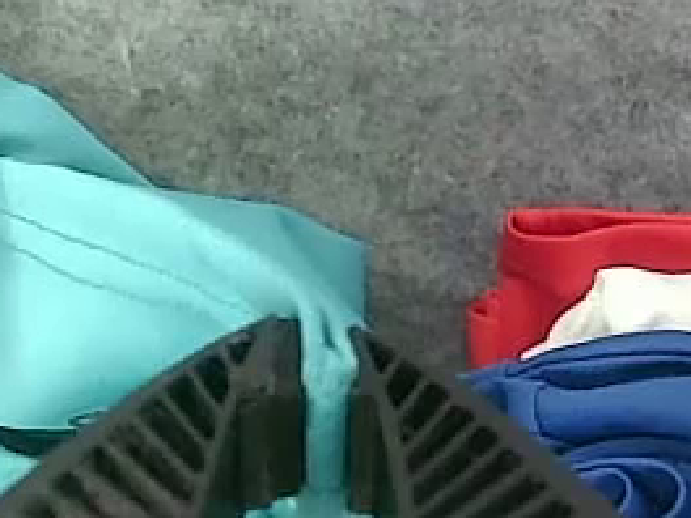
I want to know how far the spot at (338, 472) is from the camera. (Unit: cm) Answer in JSON.
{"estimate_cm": 13.2}
So how far away from us is the spot at (168, 79) in this picture in cm? Answer in JSON.
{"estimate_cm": 29.4}
What's the depth to the spot at (370, 296) in cm? Answer in JSON.
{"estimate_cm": 29.8}
Compute the depth of the spot at (679, 480) in camera coordinates. (Unit: cm) Answer in JSON.
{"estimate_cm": 22.0}
